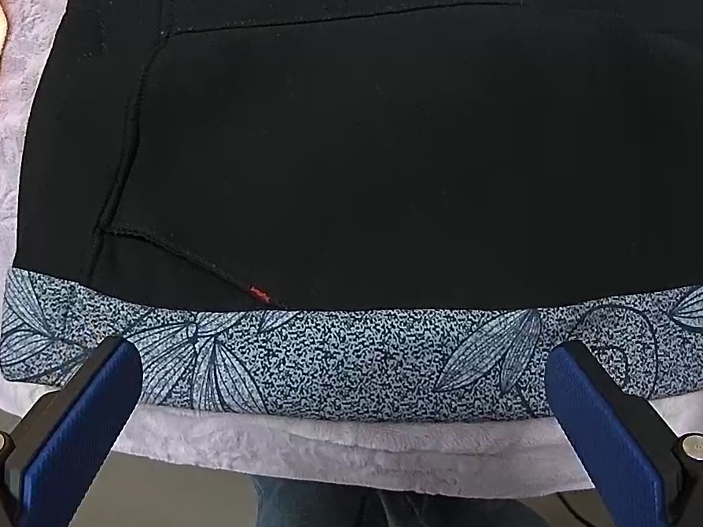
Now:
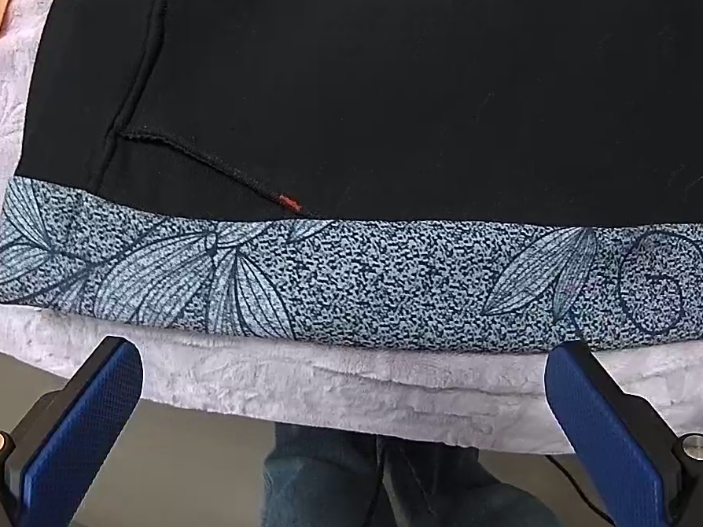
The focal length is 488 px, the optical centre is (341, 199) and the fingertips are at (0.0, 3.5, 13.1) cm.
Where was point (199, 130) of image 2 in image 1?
[177, 228]
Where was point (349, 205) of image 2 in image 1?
[315, 295]
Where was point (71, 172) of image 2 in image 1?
[65, 265]
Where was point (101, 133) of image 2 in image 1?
[89, 229]
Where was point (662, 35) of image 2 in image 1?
[617, 115]
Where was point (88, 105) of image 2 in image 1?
[75, 203]
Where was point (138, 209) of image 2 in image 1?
[126, 301]
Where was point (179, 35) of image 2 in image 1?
[153, 137]
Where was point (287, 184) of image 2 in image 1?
[260, 277]
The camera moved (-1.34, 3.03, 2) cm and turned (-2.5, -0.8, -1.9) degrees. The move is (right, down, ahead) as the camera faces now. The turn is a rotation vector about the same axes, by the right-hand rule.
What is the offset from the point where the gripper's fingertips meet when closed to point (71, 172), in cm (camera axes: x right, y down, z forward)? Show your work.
Match in image 1: (65, 265)
Lens distortion: too large to triangulate
Depth ≈ 18.9 cm
Right of the camera ≈ -11.7 cm
Down from the camera ≈ -1.2 cm
From the fingertips = (right, down, depth) - fingertips = (-11.7, -1.2, 18.9) - (0.0, 3.5, 13.1) = (-11.7, -4.7, 5.8) cm
Is that point where the fingertips would close? no
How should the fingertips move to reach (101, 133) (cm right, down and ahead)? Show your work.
Match in image 1: (89, 229)
Lens distortion: too large to triangulate
Depth ≈ 19.5 cm
Right of the camera ≈ -10.6 cm
Down from the camera ≈ -2.9 cm
From the fingertips = (right, down, depth) - fingertips = (-10.6, -2.9, 19.5) - (0.0, 3.5, 13.1) = (-10.6, -6.4, 6.4) cm
Is that point where the fingertips would close? no
